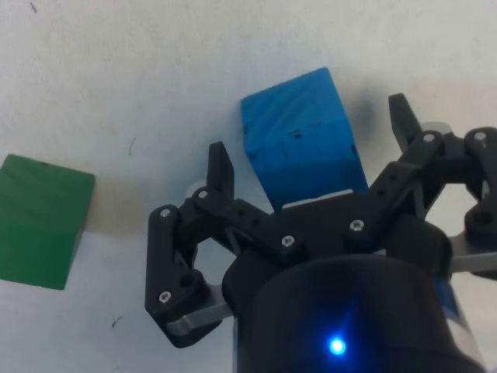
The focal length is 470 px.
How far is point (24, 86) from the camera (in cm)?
24.7
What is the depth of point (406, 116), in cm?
20.8
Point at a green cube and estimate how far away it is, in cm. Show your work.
Position in the image: (45, 197)
Endpoints: (22, 282), (50, 165)
Size in pixels = √((50 - 22)² + (282 - 165)²) = 120 px
True size ≈ 6.8 cm
Distance from the camera = focal length × true size / size in pixels = 470 × 6.8 / 120 = 26.6 cm
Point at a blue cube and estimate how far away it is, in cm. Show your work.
Position in the image: (300, 151)
Endpoints: (250, 160), (350, 127)
Size in pixels = √((350 - 250)² + (160 - 127)²) = 105 px
True size ≈ 4.8 cm
Distance from the camera = focal length × true size / size in pixels = 470 × 4.8 / 105 = 21.5 cm
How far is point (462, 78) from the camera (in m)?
0.255
